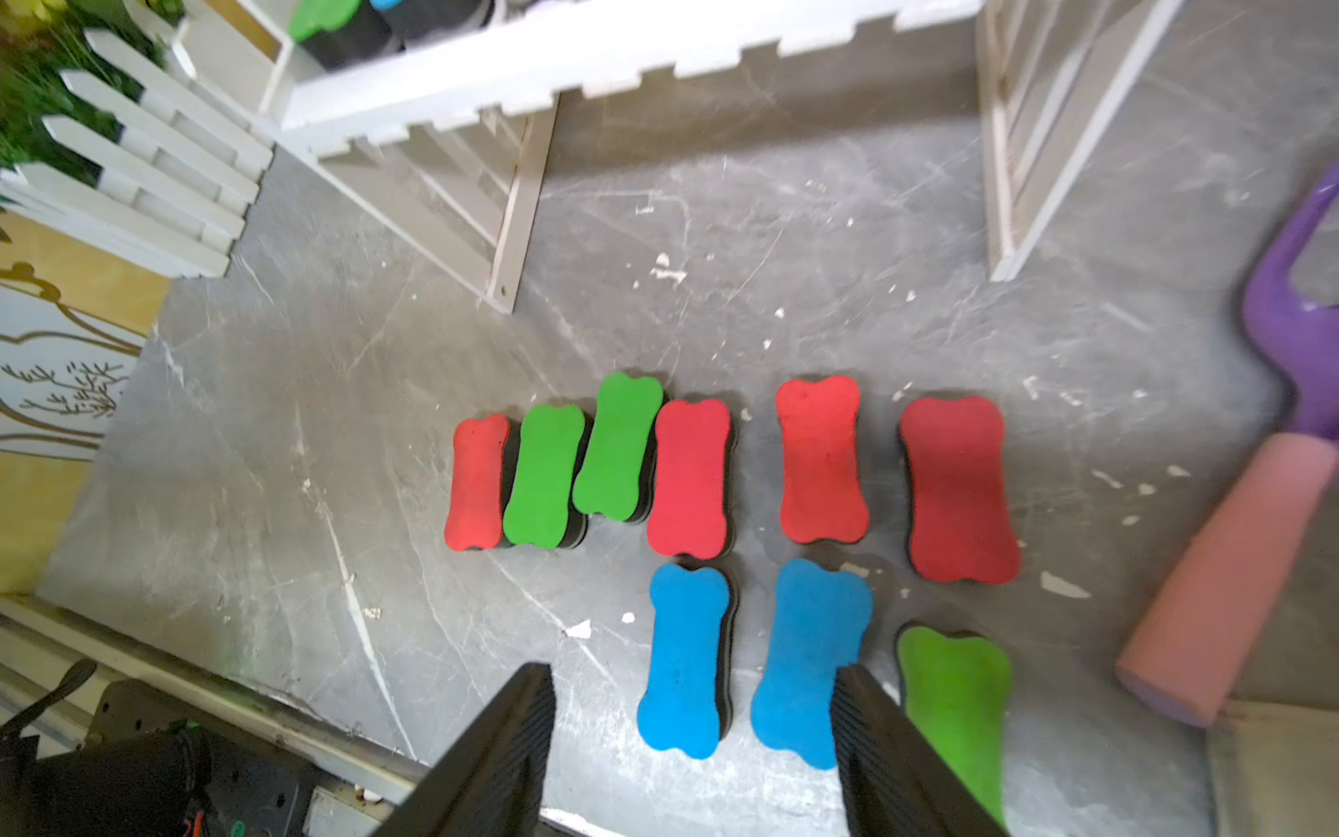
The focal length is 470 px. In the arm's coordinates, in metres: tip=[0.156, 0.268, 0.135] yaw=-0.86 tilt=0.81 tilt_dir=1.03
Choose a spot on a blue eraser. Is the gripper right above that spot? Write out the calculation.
Blue eraser: at (825, 602)
Going straight down, the gripper lands at: (769, 630)
Offset right in the image: about 0.024 m
Offset up in the image: about 0.011 m
Image right, in the arm's axes = (cos(yaw), sin(yaw)) = (cos(-0.86), sin(-0.86)) = (0.652, -0.758)
Image up, in the arm's axes = (-sin(yaw), cos(yaw)) = (0.758, 0.652)
Move = offset right * image right + offset up * image up = 0.024 * (0.652, -0.758) + 0.011 * (0.758, 0.652) = (0.024, -0.011) m
Goal = tip + move = (0.156, 0.268) + (0.024, -0.011) = (0.180, 0.257) m
Distance to move = sqrt(0.024^2 + (-0.011)^2) = 0.026 m
Lined up (within 0.02 m)? 0.026 >= 0.02, so no
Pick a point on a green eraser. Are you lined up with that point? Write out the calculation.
Green eraser: at (611, 492)
Going straight down, the gripper lands at: (769, 630)
Offset right in the image: about -0.076 m
Offset up in the image: about 0.057 m
Image right, in the arm's axes = (cos(yaw), sin(yaw)) = (cos(-0.86), sin(-0.86)) = (0.652, -0.758)
Image up, in the arm's axes = (-sin(yaw), cos(yaw)) = (0.758, 0.652)
Move = offset right * image right + offset up * image up = -0.076 * (0.652, -0.758) + 0.057 * (0.758, 0.652) = (-0.006, 0.095) m
Goal = tip + move = (0.156, 0.268) + (-0.006, 0.095) = (0.150, 0.363) m
Distance to move = sqrt((-0.006)^2 + 0.095^2) = 0.095 m
Lined up (within 0.02 m)? 0.095 >= 0.02, so no
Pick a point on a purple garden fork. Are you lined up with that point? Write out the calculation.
Purple garden fork: at (1183, 655)
Going straight down, the gripper lands at: (769, 630)
Offset right in the image: about 0.138 m
Offset up in the image: about -0.002 m
Image right, in the arm's axes = (cos(yaw), sin(yaw)) = (cos(-0.86), sin(-0.86)) = (0.652, -0.758)
Image up, in the arm's axes = (-sin(yaw), cos(yaw)) = (0.758, 0.652)
Move = offset right * image right + offset up * image up = 0.138 * (0.652, -0.758) + (-0.002) * (0.758, 0.652) = (0.088, -0.106) m
Goal = tip + move = (0.156, 0.268) + (0.088, -0.106) = (0.244, 0.162) m
Distance to move = sqrt(0.088^2 + (-0.106)^2) = 0.138 m
Lined up (within 0.02 m)? 0.138 >= 0.02, so no
